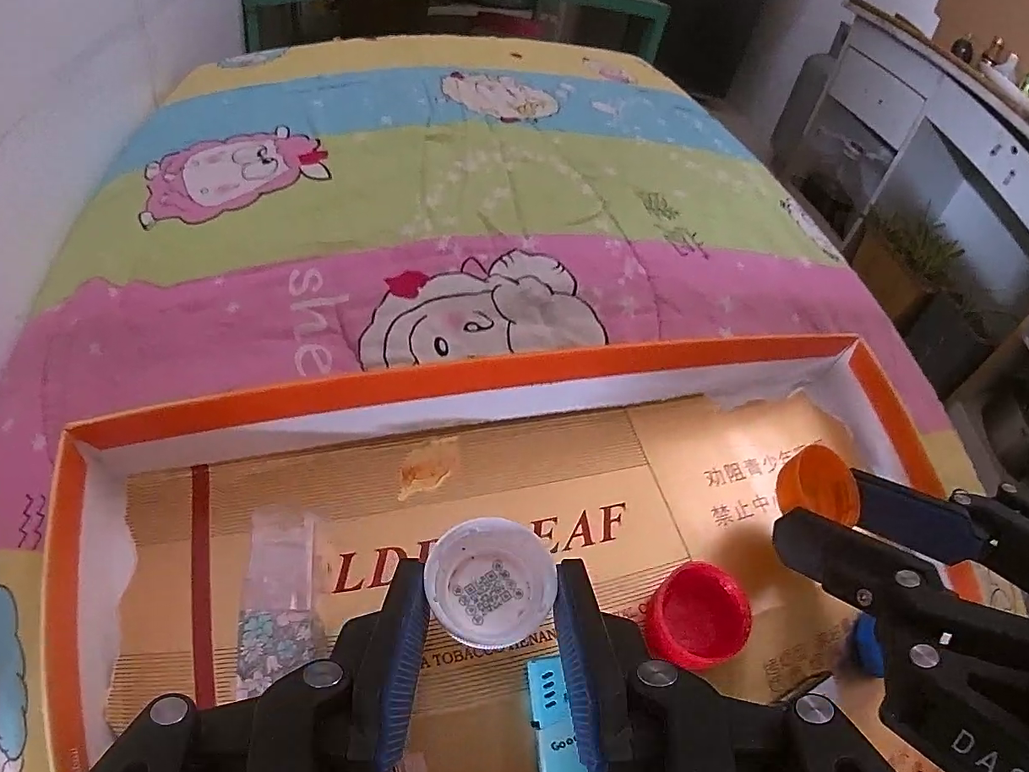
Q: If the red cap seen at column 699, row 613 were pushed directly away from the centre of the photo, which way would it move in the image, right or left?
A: Right.
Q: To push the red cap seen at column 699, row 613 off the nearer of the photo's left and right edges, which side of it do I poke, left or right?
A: Left.
